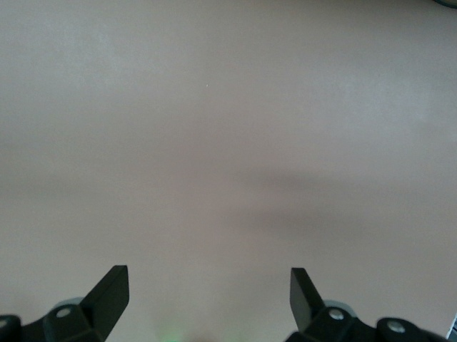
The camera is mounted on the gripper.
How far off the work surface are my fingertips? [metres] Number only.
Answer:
0.43
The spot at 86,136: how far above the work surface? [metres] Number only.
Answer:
0.00
